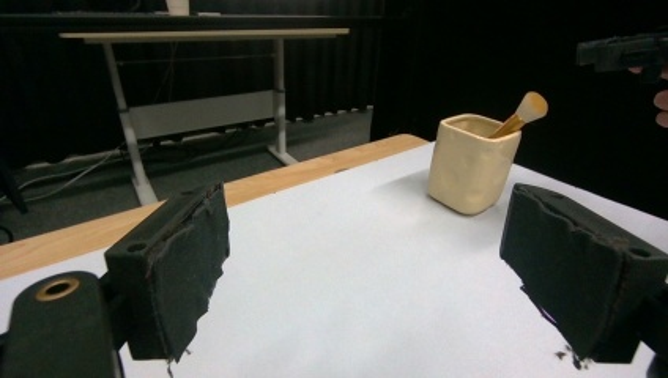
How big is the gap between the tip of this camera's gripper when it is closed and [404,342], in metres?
0.214

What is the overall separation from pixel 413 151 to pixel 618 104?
22.79 inches

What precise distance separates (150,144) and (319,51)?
129.5cm

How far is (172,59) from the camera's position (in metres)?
1.761

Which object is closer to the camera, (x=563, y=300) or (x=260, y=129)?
(x=563, y=300)

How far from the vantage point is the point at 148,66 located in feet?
5.674

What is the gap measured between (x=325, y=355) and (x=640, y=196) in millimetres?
920

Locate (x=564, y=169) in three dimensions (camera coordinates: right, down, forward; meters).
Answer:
(0.643, -0.057, 0.948)

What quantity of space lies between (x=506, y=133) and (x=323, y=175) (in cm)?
28.2

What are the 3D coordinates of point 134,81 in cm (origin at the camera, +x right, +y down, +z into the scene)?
(-100.6, -54.8, 171.3)

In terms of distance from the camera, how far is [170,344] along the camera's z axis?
0.068m

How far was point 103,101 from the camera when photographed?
1.883 metres

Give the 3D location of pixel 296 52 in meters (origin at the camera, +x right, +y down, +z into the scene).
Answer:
(-0.256, -0.941, 2.345)

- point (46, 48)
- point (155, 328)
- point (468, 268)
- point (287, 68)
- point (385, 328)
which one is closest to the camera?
point (155, 328)

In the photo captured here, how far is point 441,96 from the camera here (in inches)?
51.97

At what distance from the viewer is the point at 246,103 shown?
73.03 inches

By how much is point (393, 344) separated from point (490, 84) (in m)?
1.062

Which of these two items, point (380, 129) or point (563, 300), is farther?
point (380, 129)

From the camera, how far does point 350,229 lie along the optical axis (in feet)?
1.372

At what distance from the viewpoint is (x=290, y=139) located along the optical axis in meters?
2.338

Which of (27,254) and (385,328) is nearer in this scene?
(385,328)

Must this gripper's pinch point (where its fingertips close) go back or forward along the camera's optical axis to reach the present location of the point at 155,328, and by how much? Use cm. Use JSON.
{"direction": "back", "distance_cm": 4.8}

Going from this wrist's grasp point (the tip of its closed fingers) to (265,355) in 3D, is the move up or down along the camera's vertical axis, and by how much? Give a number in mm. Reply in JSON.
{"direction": "down", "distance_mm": 122}

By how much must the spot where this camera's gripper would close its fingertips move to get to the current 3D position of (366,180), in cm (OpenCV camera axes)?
(4.0, -2.2, 41.5)

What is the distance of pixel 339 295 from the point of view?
32.4 cm

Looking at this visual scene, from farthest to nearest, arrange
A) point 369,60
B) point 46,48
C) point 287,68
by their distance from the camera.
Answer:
1. point 369,60
2. point 287,68
3. point 46,48

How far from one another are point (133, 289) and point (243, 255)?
1.022ft
